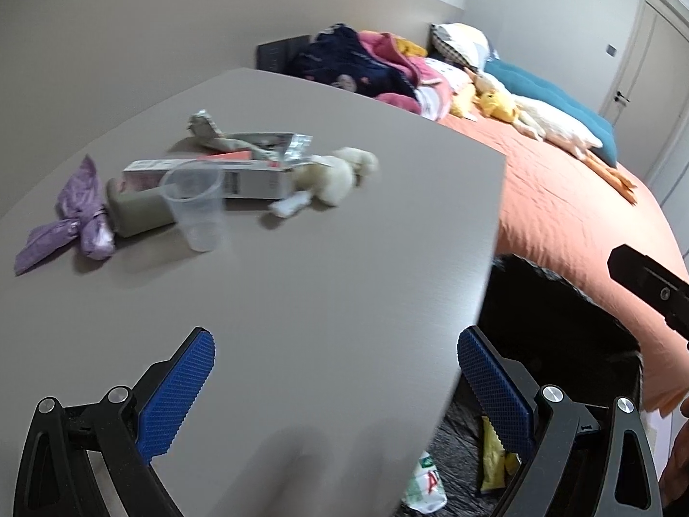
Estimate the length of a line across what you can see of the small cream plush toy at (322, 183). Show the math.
True span ≈ 4.3 cm
Endpoints: (315, 155), (329, 205)
Span in the image = √((329 - 315)² + (205 - 155)²) = 52 px
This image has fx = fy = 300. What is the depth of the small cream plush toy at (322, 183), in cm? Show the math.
Distance from the camera = focal length · true span / span in the image = 300 · 4.3 / 52 = 24.8 cm
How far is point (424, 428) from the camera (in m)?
0.148
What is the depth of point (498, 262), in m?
0.361
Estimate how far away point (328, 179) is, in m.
0.237
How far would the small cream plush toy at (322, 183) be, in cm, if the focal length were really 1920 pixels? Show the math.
Distance from the camera = focal length · true span / span in the image = 1920 · 4.3 / 52 = 158.8 cm
